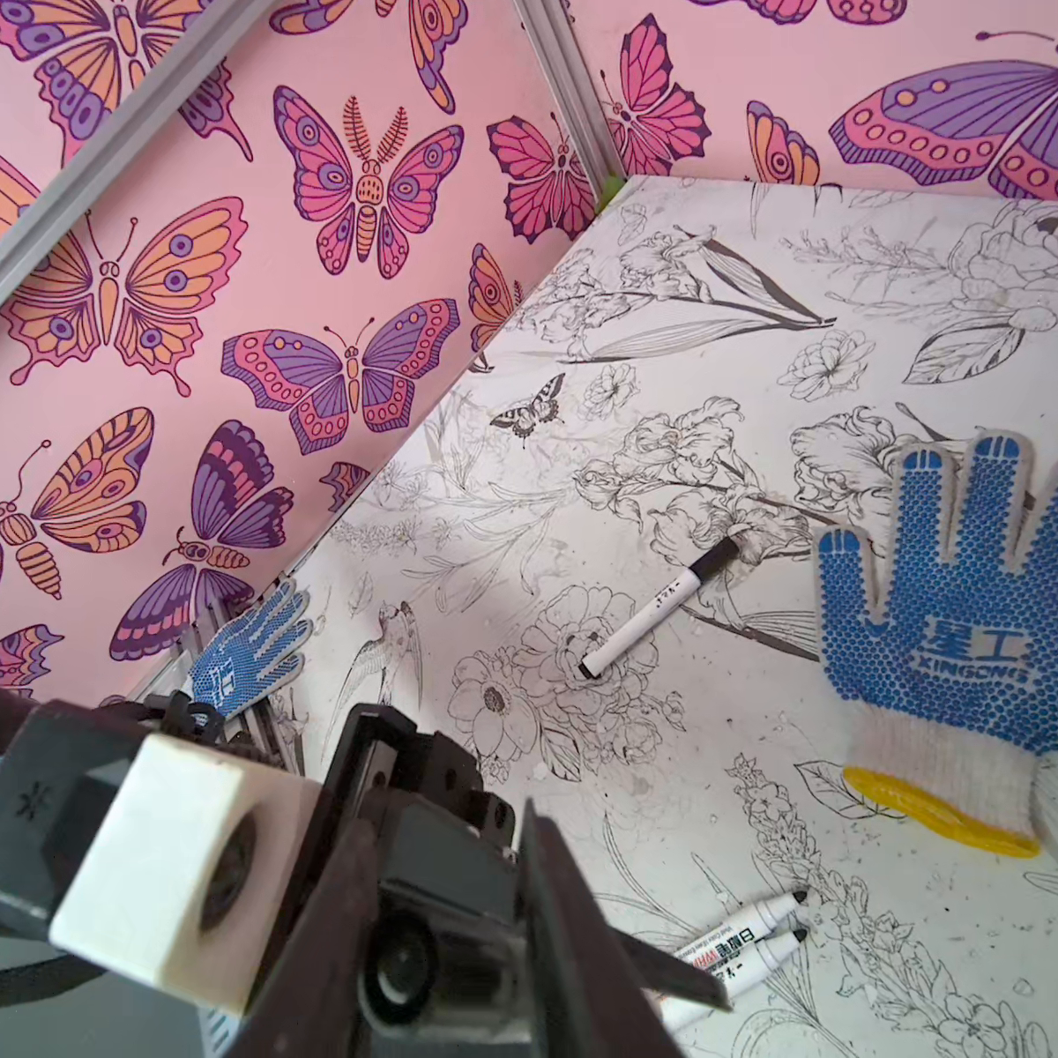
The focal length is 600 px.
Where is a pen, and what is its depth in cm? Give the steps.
Location: (723, 553)
Edge pixels: (583, 674), (736, 540)
Apparent size = sqrt((736 - 583)^2 + (674 - 540)^2) = 203 px
True size: about 13.8 cm
Distance = focal length * true size / apparent size = 600 * 13.8 / 203 = 40.8 cm
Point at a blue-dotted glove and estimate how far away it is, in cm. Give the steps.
Location: (952, 659)
Edge pixels: (901, 810), (988, 433)
Apparent size = sqrt((988 - 901)^2 + (810 - 433)^2) = 387 px
True size: about 21.9 cm
Distance = focal length * true size / apparent size = 600 * 21.9 / 387 = 34.0 cm
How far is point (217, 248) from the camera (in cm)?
60.9
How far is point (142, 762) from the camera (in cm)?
9.8
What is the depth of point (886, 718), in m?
0.32
